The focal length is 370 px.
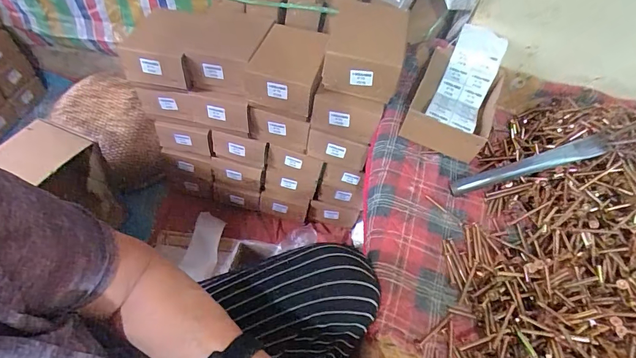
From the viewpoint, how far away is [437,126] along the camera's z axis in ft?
1.971

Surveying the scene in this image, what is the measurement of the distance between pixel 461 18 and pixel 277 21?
378 millimetres

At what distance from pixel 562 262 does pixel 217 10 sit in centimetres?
81.1

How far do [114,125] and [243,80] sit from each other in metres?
0.472

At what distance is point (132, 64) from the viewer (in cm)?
70.1

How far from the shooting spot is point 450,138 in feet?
1.996

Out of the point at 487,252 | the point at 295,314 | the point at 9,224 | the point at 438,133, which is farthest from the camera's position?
the point at 438,133

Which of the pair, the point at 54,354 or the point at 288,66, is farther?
the point at 288,66

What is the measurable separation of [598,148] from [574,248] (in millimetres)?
153

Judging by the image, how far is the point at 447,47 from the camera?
0.704 metres

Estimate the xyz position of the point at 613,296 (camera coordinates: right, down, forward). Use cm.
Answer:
(39.7, 15.8, 49.2)

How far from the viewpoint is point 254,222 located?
104.9 cm

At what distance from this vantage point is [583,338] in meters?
0.412

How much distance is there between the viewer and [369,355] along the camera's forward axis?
424mm

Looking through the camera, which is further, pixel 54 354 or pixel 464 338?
pixel 464 338

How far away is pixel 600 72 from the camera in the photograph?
27.70 inches

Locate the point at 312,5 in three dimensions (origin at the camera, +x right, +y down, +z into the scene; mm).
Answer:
(-11, -366, 774)

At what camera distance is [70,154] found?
2.717 feet

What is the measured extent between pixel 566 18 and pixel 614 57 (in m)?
0.128

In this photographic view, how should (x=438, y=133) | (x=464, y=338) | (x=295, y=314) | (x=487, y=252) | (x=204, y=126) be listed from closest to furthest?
1. (x=295, y=314)
2. (x=464, y=338)
3. (x=487, y=252)
4. (x=438, y=133)
5. (x=204, y=126)

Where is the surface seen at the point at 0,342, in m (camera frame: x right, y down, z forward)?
(-0.178, 0.092, 0.205)

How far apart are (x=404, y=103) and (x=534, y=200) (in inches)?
11.42
